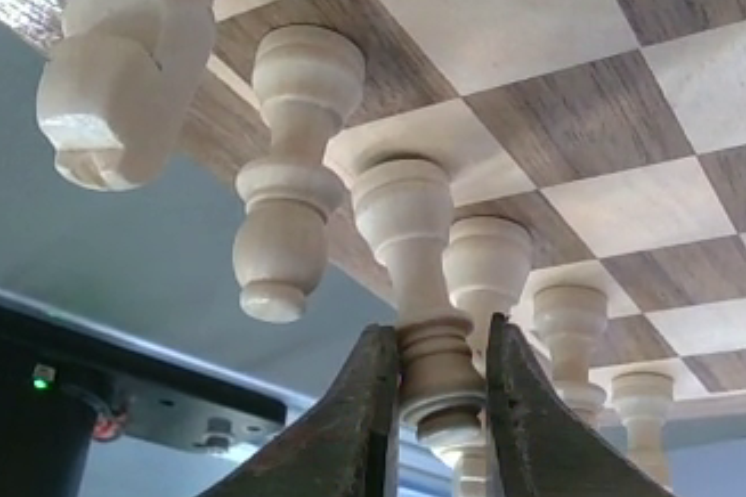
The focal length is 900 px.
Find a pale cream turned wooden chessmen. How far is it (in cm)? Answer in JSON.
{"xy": [306, 69], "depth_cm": 12.8}
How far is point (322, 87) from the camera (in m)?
0.128
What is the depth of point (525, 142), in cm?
15.3
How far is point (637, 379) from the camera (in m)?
0.248
